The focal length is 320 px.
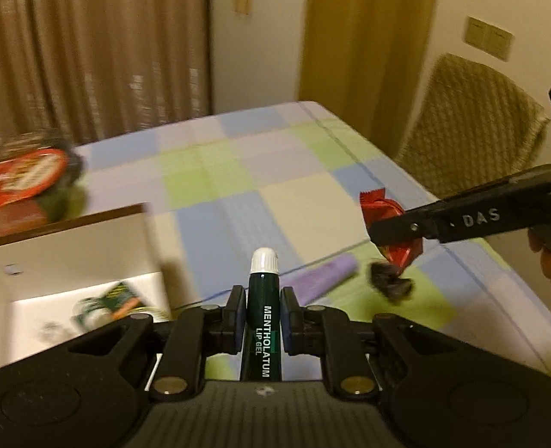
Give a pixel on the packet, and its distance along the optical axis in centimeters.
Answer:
(374, 207), 21.5 centimeters

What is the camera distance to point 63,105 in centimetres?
118.2

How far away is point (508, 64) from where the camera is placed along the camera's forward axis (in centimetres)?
65.2

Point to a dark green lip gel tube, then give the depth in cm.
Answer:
[263, 311], 13.5 cm

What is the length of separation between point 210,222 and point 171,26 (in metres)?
1.215

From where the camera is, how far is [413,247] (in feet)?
0.636

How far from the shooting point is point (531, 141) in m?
0.614

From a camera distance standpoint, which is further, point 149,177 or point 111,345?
point 149,177

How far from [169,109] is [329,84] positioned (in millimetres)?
969

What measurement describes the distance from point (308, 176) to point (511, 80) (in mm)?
688

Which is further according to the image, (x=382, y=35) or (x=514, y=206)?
(x=382, y=35)

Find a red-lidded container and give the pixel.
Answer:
(13,181)

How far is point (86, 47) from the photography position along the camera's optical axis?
108.2 cm

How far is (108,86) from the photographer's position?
1.274 metres

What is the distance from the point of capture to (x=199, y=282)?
1.276 ft

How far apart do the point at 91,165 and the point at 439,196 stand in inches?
39.23

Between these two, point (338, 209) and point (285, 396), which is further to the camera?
point (338, 209)

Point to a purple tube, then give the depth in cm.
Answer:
[322,281], 38.5 cm

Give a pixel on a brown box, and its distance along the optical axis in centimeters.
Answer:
[56,259], 31.2 centimeters

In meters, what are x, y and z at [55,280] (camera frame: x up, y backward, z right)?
(-0.074, -0.331, -0.276)

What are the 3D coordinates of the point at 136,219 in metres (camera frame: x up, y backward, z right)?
(0.004, -0.326, -0.151)

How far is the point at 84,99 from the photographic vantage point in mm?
1237

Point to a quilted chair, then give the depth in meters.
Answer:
(469, 122), 0.798 meters
